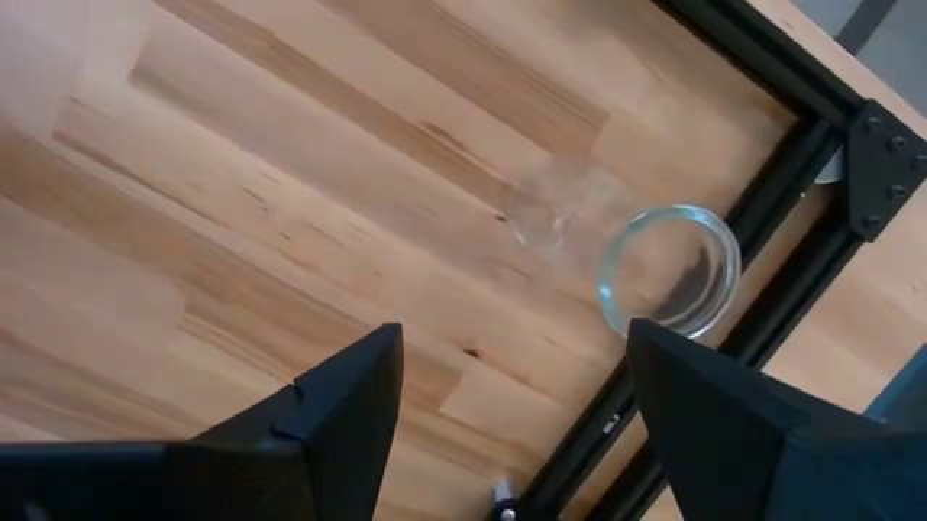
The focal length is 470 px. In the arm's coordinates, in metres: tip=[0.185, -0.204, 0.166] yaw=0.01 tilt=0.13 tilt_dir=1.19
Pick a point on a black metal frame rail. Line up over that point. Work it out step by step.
Black metal frame rail: at (782, 310)
Going straight down, the gripper lands at: (476, 220)
Error right in the image: about 0.197 m
Error up in the image: about -0.058 m
Image right, in the arm's axes = (cos(yaw), sin(yaw)) = (cos(0.01), sin(0.01)) = (1.000, 0.010)
Image up, in the arm's axes = (-sin(yaw), cos(yaw)) = (-0.010, 1.000)
Move = error right * image right + error up * image up = 0.197 * (1.000, 0.010) + (-0.058) * (-0.010, 1.000) = (0.198, -0.056) m
Target = tip + move = (0.185, -0.204) + (0.198, -0.056) = (0.383, -0.260) m
Length of the move = sqrt(0.198^2 + (-0.056)^2) = 0.206 m
Lined up before moving (within 0.02 m)? 0.206 >= 0.02, so no
